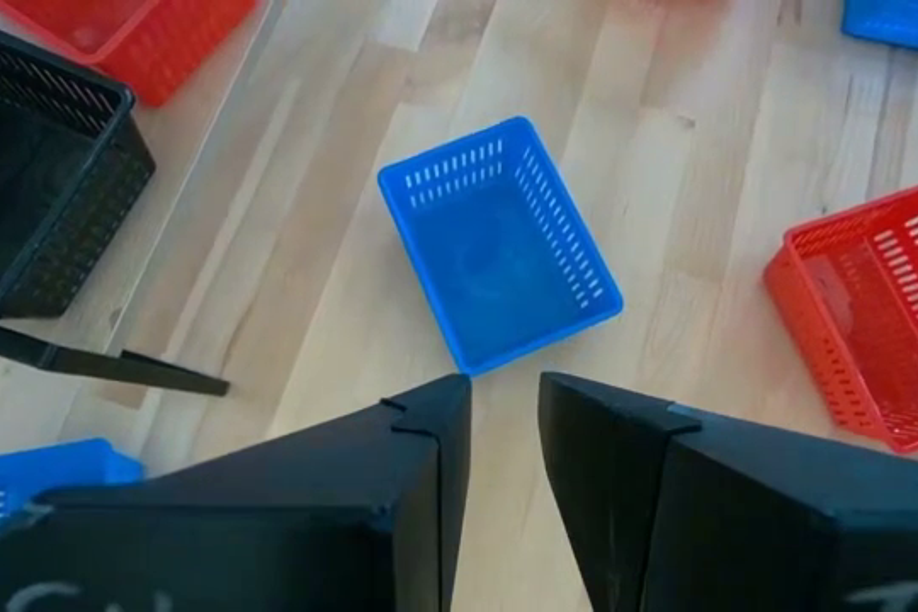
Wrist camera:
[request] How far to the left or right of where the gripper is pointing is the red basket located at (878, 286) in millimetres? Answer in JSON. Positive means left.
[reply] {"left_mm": -316}
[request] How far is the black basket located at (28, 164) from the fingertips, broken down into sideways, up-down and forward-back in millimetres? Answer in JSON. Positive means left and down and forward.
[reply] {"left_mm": 227, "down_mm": -32, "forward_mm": 191}
